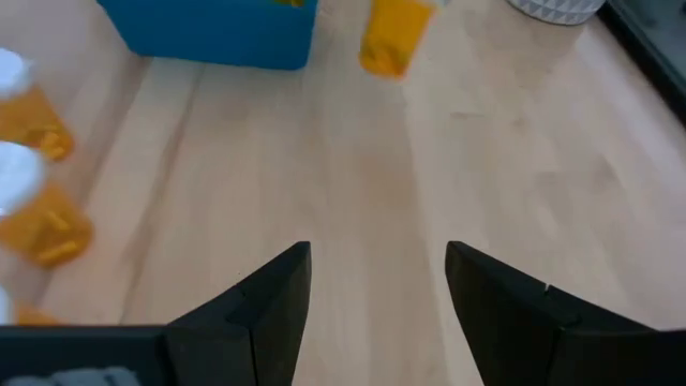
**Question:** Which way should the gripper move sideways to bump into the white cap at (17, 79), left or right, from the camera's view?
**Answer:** left

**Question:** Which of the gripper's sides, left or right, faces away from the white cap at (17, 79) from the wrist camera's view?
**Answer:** right

